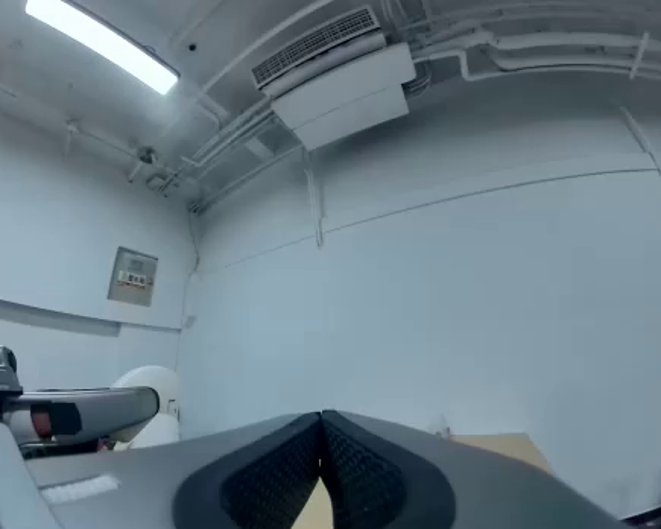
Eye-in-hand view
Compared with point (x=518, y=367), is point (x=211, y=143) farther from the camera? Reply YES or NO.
YES
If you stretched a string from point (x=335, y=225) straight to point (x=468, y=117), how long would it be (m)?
roughly 1.28 m
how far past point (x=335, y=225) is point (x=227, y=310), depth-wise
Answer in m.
roughly 0.28 m
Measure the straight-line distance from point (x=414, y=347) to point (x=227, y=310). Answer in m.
roughly 1.60 m
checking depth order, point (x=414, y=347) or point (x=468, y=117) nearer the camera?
point (x=414, y=347)
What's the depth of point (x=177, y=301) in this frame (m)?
roughly 2.14 m
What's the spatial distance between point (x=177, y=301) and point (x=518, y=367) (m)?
roughly 2.85 m
